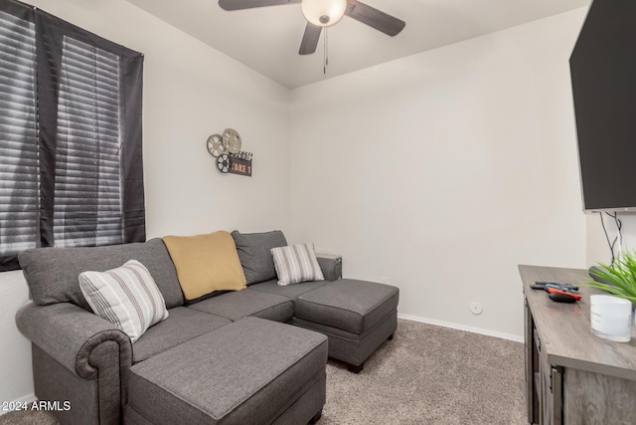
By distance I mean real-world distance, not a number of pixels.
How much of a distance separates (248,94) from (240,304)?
2307mm

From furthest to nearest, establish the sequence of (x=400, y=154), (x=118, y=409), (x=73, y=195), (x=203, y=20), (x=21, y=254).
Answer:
(x=400, y=154), (x=203, y=20), (x=73, y=195), (x=21, y=254), (x=118, y=409)

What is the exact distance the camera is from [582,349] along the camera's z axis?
74 cm

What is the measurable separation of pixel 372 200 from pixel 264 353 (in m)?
2.18

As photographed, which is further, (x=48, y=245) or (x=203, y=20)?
(x=203, y=20)

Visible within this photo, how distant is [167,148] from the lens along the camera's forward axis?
8.11 ft

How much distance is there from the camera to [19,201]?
5.46ft

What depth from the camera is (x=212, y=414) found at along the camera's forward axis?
99 centimetres

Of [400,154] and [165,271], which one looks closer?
[165,271]

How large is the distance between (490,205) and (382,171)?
107cm

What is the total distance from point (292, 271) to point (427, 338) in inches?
51.8

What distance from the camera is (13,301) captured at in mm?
1686

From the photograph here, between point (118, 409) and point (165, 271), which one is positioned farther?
point (165, 271)

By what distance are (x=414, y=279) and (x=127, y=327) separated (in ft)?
8.03

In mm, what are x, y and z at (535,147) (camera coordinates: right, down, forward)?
(1800, -535, 2420)

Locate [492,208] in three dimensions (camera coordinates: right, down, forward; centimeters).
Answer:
(155, -4, 260)

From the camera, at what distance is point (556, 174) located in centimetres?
235

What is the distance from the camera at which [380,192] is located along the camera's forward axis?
3.15 m

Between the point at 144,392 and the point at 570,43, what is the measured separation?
355cm

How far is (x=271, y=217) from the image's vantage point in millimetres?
3562

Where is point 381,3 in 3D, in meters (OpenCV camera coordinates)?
(0.48, -1.58, 2.21)

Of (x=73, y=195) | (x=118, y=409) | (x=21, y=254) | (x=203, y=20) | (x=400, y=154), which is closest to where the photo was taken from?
(x=118, y=409)

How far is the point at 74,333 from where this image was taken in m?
1.22
